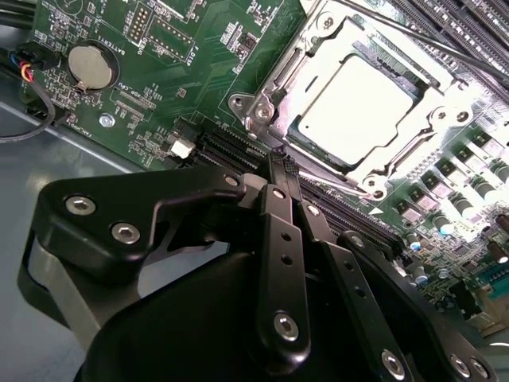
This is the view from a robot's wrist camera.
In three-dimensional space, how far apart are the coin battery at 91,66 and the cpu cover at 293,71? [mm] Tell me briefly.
Straight-line distance, the coin battery at 91,66 to the cpu cover at 293,71: 92 mm.
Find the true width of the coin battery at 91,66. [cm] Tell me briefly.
The estimated width of the coin battery at 91,66 is 2.4 cm.
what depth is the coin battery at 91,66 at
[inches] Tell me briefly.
The coin battery at 91,66 appears at a camera distance of 5.6 in.
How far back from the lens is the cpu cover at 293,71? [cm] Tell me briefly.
The z-distance from the camera to the cpu cover at 293,71 is 13.9 cm.
